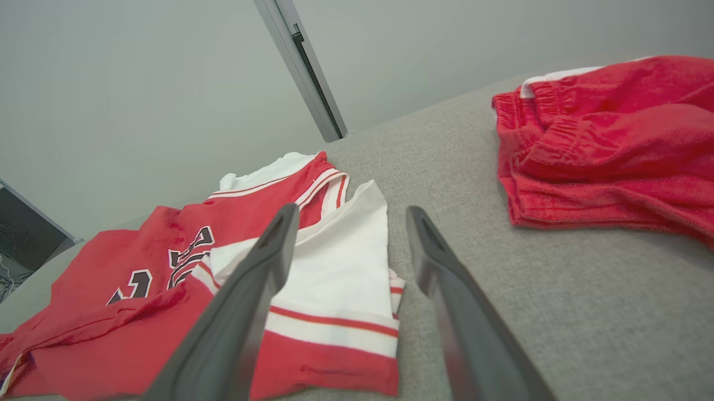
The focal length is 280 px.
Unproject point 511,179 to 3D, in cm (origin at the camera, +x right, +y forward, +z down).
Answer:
(10.0, 17.5, -1.2)

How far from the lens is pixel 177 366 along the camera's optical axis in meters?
0.053

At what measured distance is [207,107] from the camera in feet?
2.102

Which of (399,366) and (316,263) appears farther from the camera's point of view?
(316,263)

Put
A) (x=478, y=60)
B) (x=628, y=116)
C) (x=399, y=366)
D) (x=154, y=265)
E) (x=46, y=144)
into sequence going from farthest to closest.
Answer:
(x=46, y=144)
(x=478, y=60)
(x=154, y=265)
(x=628, y=116)
(x=399, y=366)

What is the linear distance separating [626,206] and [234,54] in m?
0.668

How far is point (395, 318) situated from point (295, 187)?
172 millimetres

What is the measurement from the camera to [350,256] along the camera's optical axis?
0.177m

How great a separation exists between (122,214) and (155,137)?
33.0 cm

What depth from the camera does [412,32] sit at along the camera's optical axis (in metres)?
0.551

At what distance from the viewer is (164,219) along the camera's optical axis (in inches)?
12.01

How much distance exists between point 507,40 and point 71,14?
890 millimetres

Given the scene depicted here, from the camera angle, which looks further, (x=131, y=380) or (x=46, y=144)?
(x=46, y=144)

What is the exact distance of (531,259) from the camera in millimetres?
145

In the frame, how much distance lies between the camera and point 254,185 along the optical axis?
0.313 m

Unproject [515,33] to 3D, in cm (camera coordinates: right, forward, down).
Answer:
(32.4, 54.1, -33.2)

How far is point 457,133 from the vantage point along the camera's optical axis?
26.4 cm

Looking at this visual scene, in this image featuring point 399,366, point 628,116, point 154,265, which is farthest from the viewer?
point 154,265

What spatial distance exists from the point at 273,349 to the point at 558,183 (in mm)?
183

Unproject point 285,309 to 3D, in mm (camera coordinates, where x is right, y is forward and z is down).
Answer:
(-40, 160, 65)

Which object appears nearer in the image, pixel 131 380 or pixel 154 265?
pixel 131 380

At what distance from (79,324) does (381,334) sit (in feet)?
0.834

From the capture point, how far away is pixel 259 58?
58.2 cm
